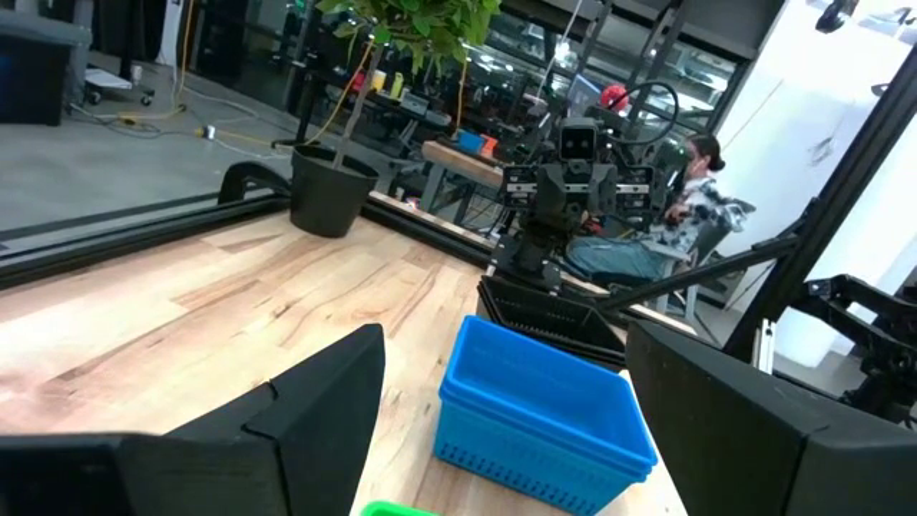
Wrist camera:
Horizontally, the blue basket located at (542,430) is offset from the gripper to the right.
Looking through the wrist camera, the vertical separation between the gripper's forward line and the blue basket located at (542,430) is 5.8 inches down.
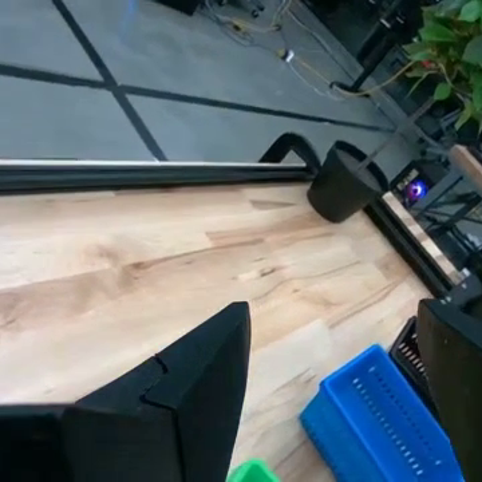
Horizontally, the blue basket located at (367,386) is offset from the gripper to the right.
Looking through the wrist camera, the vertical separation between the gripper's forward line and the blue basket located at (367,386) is 10.0 inches down.
